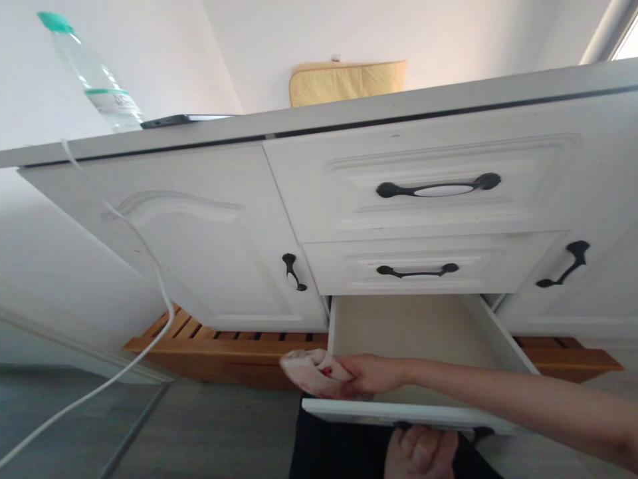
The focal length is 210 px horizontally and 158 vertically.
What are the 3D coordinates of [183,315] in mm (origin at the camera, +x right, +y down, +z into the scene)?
(-554, 414, 885)

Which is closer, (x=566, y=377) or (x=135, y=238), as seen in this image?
(x=135, y=238)

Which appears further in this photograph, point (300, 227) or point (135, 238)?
point (135, 238)

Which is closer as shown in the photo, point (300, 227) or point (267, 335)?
point (300, 227)

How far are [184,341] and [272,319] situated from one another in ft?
1.244

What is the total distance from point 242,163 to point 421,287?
444 millimetres

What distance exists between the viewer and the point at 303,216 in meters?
0.313

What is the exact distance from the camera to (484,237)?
305mm

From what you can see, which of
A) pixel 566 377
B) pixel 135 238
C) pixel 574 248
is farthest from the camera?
pixel 566 377

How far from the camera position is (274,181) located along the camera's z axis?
27.5 cm

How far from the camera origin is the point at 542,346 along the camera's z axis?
0.556 meters

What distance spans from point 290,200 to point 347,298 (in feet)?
1.627

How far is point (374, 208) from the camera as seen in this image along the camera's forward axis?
0.278 m

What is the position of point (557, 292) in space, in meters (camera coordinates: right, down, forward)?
(0.494, 0.145, 0.406)

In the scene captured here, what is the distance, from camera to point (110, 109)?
0.375 meters

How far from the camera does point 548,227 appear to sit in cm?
28.0

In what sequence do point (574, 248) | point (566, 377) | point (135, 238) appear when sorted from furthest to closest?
1. point (566, 377)
2. point (135, 238)
3. point (574, 248)

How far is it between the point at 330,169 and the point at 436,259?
26.7cm

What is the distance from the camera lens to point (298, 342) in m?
0.660

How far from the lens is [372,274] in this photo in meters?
0.402

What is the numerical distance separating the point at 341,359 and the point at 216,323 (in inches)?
19.91

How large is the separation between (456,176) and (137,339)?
115.1cm

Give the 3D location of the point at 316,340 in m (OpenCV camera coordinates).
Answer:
(-0.003, 0.426, 0.665)
